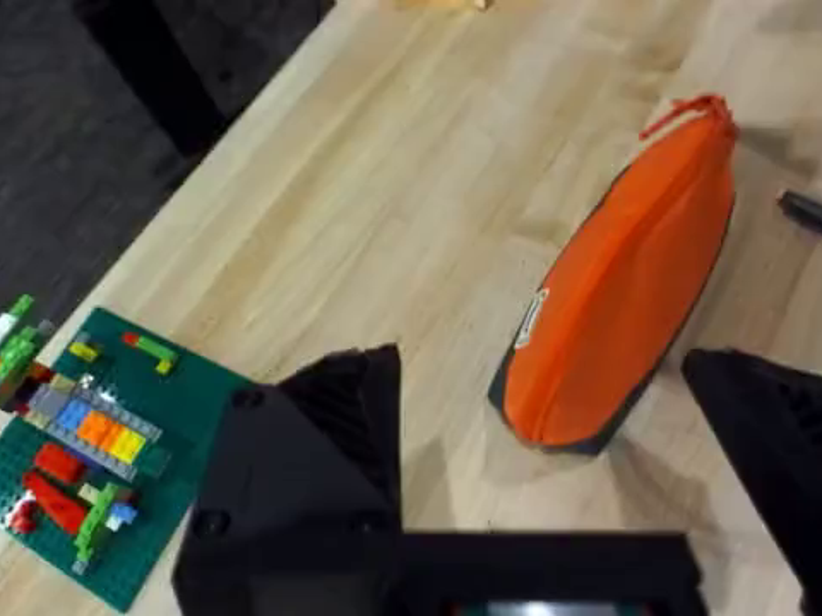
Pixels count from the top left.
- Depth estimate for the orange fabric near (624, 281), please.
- 33.3 centimeters
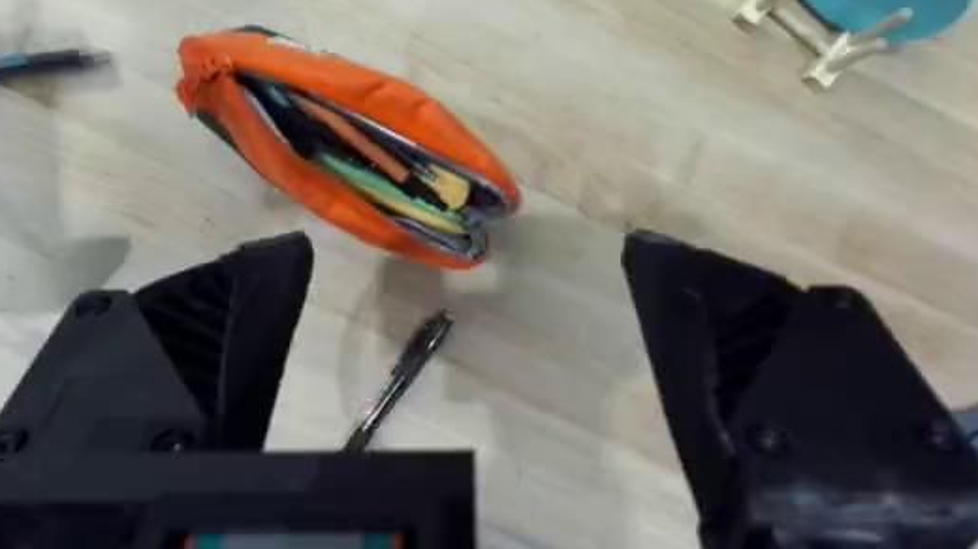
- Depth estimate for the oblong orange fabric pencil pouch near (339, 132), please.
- 42.2 centimeters
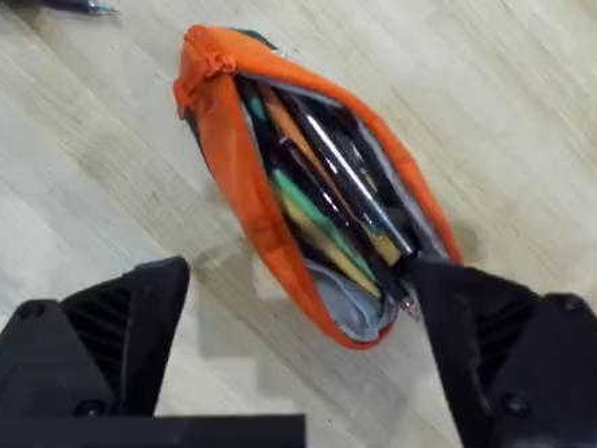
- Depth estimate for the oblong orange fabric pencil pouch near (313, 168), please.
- 32.0 centimeters
